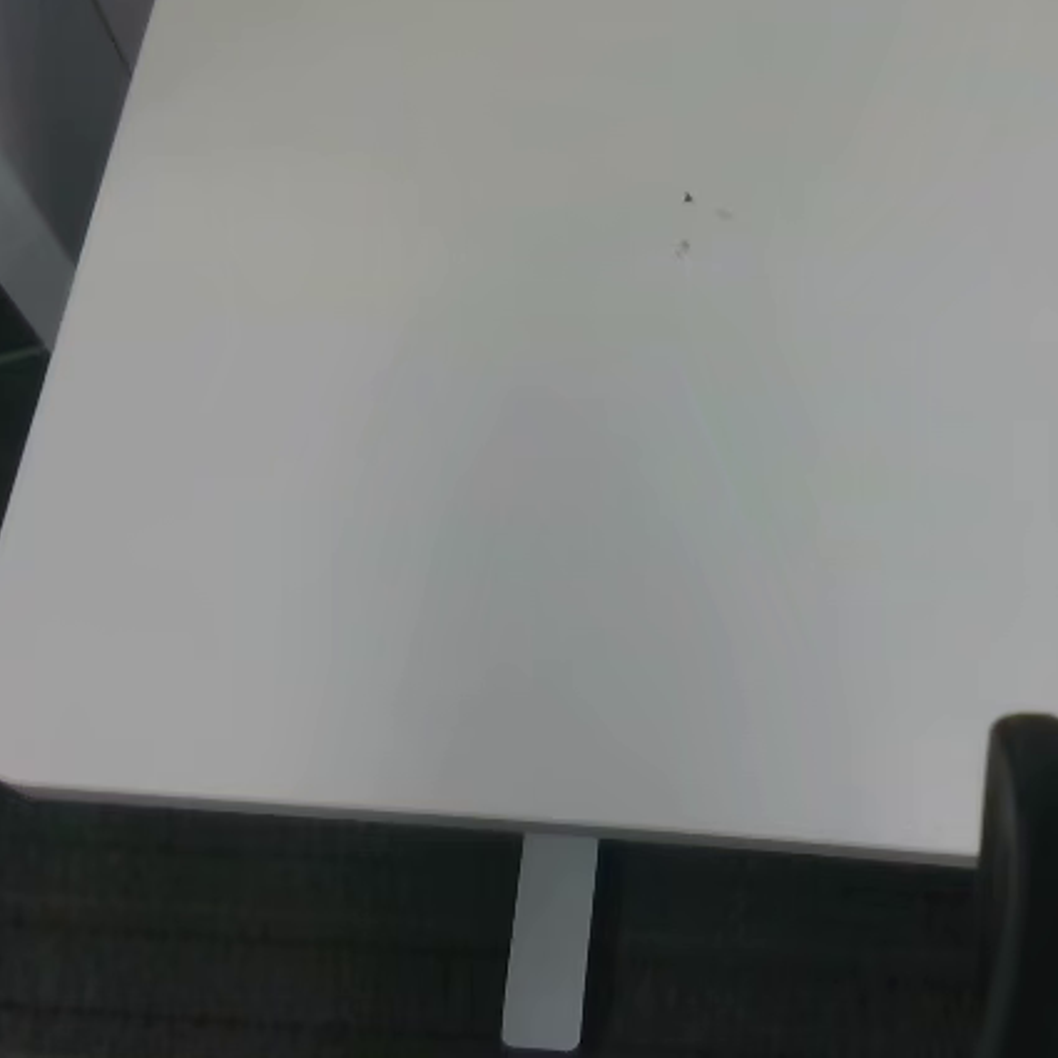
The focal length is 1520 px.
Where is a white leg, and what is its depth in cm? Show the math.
Location: (548, 969)
Edges: (510, 939), (589, 946)
Span in the image = sqrt((589 - 510)**2 + (946 - 939)**2) = 79 px
True span ~ 6.2 cm
Distance from the camera = focal length * true span / span in the image = 1520 * 6.2 / 79 = 119.3 cm
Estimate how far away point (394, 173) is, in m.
0.56
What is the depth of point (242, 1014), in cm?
118.5
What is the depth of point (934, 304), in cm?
54.1
